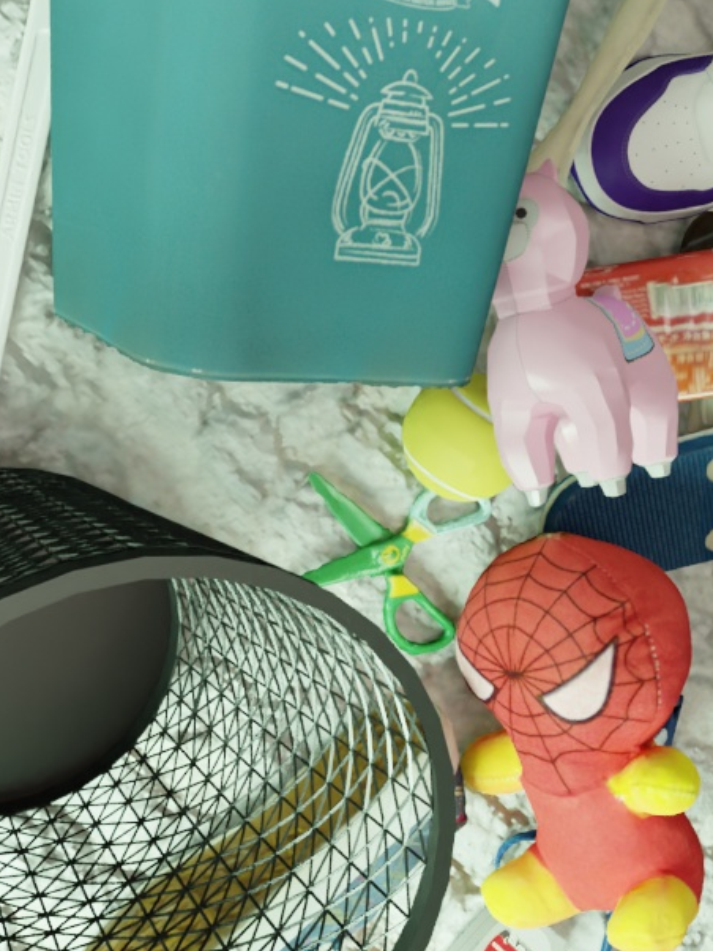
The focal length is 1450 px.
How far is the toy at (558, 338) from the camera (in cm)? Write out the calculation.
Opposite edges: (549, 161), (586, 486)
Actual size: about 15.5 cm
Apparent size = sqrt((586 - 549)^2 + (486 - 161)^2) = 327 px
Depth = focal length * actual size / apparent size = 1450 * 15.5 / 327 = 68.7 cm
